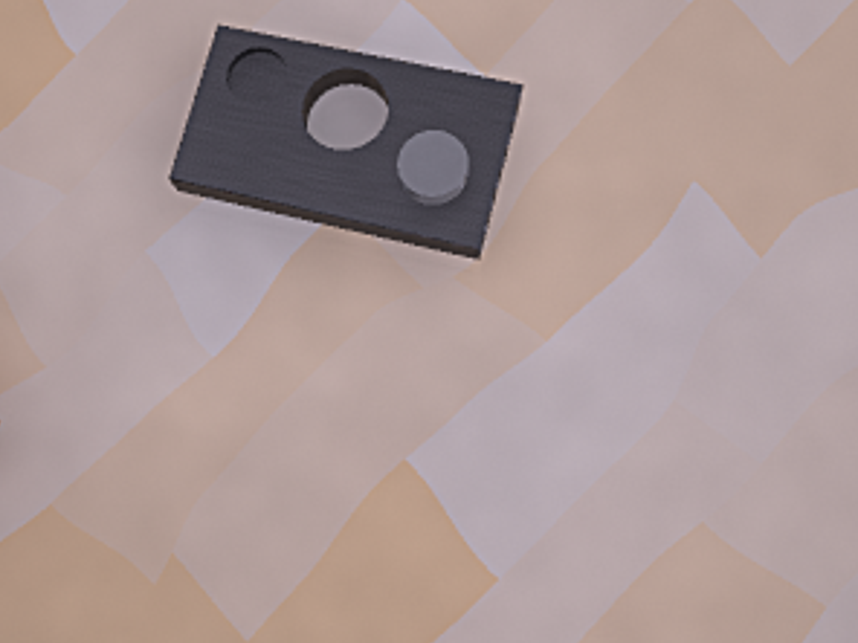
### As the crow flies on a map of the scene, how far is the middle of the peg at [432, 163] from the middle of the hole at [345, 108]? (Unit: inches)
1.5

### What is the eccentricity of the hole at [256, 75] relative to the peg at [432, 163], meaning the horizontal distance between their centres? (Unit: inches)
2.7

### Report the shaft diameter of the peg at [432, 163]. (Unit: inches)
0.9

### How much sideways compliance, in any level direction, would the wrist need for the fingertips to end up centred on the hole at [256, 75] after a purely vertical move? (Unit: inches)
7.4

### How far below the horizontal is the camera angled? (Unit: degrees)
77

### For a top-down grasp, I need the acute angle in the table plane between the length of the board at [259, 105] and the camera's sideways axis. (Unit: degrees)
14

